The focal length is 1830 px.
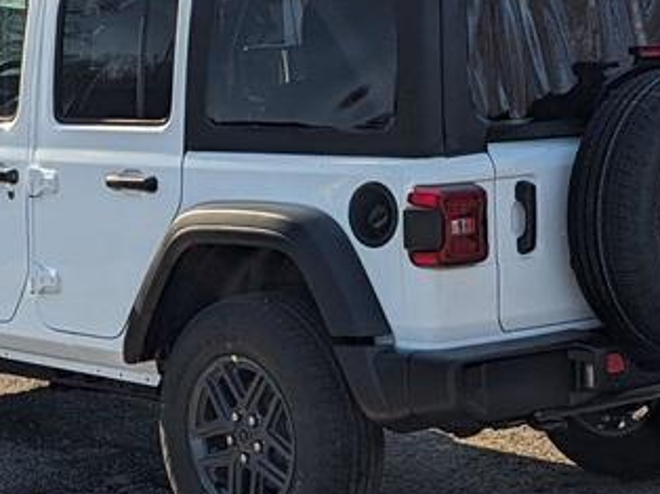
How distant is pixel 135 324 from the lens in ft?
18.7

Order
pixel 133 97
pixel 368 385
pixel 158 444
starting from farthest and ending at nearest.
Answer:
1. pixel 158 444
2. pixel 133 97
3. pixel 368 385

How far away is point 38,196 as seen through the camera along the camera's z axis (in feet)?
20.3

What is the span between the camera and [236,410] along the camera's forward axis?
5467mm

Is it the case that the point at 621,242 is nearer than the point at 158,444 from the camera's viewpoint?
Yes

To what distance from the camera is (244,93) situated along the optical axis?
219 inches

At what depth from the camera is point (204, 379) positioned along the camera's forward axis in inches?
217

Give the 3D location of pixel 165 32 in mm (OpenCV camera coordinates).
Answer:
(-530, -688, 5846)

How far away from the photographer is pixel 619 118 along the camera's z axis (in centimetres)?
515

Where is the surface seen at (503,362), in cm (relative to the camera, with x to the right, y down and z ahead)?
(47, 32, 503)

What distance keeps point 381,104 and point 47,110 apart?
1.54m

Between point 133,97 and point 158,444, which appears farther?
point 158,444

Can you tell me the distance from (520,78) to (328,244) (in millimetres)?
752

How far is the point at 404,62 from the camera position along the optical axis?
5.09 metres

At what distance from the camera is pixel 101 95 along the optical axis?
6.04 m

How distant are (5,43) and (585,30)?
2.17 metres

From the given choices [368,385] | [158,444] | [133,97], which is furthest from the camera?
[158,444]

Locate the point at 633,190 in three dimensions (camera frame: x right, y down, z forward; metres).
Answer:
(0.84, -0.16, 5.07)

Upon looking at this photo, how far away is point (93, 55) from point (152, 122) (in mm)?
439

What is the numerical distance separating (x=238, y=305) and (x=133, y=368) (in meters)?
0.75

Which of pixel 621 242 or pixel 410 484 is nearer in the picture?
pixel 621 242

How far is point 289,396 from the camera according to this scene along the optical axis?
5.24 metres

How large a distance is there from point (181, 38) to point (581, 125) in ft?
4.24
